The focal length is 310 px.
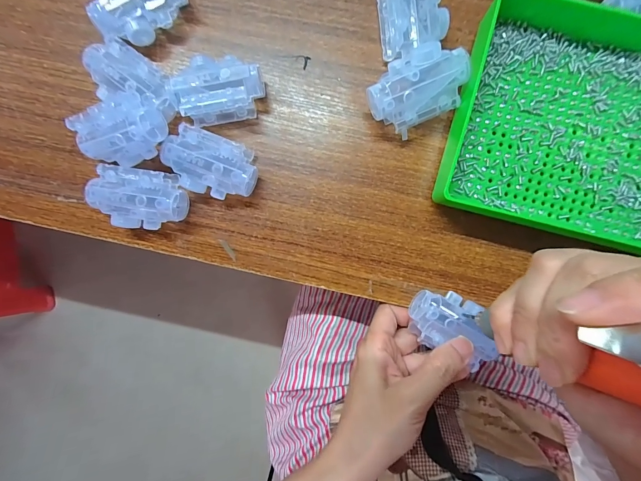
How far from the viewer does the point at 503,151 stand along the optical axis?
23.2cm

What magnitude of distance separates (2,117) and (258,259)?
240 millimetres

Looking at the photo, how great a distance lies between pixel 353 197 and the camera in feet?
0.818

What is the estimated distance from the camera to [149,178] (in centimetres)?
22.1

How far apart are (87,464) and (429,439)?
1.290m

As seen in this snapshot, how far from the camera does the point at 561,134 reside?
0.748 feet

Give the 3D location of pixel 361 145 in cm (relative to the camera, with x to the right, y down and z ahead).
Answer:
(3.3, -7.7, 24.8)

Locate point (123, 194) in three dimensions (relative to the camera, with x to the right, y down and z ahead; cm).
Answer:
(-14.5, -3.4, 22.5)

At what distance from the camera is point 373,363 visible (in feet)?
0.739

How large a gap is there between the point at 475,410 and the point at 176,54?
0.438 meters

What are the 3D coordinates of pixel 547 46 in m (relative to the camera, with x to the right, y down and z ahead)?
(0.168, -0.143, 0.226)

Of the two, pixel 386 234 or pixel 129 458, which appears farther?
pixel 129 458

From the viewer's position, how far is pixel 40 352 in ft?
3.356

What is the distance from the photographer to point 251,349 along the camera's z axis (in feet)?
3.077

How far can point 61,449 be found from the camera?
3.312ft

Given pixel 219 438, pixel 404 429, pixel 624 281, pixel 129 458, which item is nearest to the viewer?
pixel 624 281

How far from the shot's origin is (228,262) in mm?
252

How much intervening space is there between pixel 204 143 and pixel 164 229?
8.0 cm

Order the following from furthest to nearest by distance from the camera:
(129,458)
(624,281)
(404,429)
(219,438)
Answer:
1. (129,458)
2. (219,438)
3. (404,429)
4. (624,281)

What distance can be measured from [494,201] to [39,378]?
1.414 meters

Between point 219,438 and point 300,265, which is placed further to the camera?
point 219,438

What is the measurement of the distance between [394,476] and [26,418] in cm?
130.5

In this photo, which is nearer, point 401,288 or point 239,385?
point 401,288
